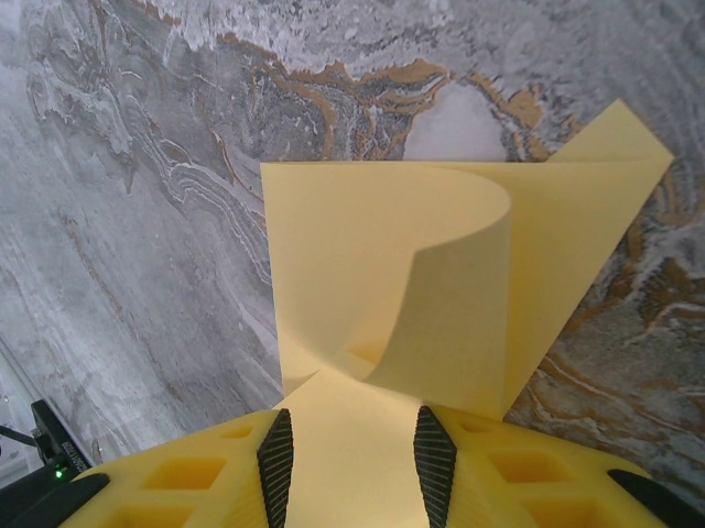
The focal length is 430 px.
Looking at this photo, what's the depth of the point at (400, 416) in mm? 100
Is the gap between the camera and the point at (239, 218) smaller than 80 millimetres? No.
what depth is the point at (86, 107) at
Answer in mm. 165
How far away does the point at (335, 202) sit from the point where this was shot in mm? 93
